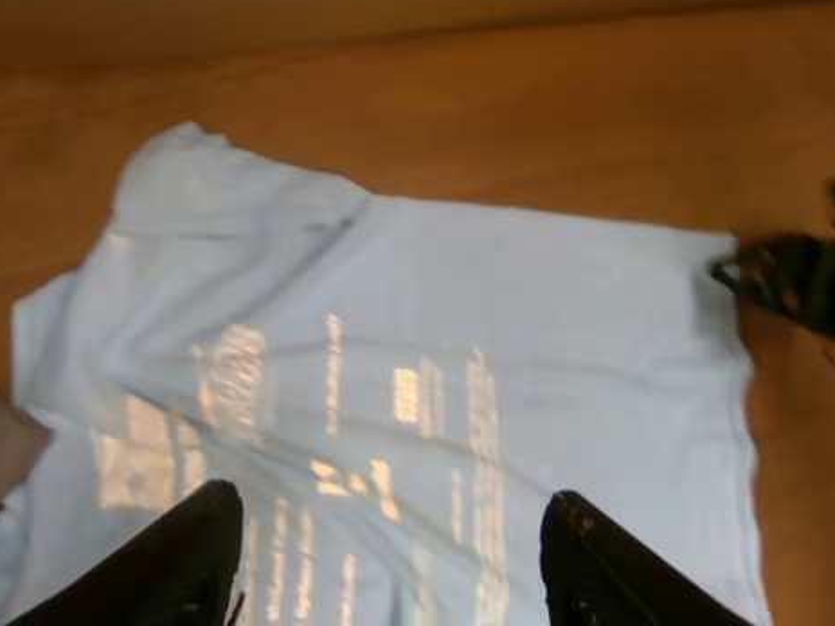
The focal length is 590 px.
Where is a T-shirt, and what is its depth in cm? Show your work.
Location: (413, 362)
Opposite edges: (17, 375), (749, 375)
Size in pixels = 749 - 17 = 732 px
Physical size: about 62.6 cm
Depth = focal length * physical size / size in pixels = 590 * 62.6 / 732 = 50.5 cm
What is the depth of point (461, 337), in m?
0.498
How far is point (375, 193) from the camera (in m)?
0.512
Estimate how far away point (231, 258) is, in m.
0.468
